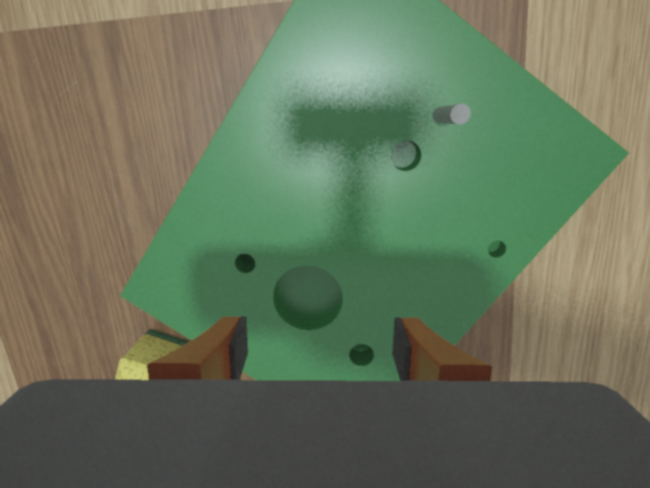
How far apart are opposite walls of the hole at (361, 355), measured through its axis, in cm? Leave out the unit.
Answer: 1.4
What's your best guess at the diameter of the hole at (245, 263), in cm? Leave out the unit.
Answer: 1.1
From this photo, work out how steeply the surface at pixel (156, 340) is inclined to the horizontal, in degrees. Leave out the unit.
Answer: 88
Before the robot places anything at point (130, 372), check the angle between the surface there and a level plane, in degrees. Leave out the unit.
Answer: 0
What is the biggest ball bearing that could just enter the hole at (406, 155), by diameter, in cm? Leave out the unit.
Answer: 1.5
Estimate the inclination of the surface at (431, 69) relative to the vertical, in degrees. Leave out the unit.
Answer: 90
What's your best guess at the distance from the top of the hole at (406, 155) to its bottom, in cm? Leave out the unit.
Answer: 1.8
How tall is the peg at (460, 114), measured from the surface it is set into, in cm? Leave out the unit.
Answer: 3.6
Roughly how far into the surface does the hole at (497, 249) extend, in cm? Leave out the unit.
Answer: 1.0
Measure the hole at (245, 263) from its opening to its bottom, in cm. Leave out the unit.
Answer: 1.6
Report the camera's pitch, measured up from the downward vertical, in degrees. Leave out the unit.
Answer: 17
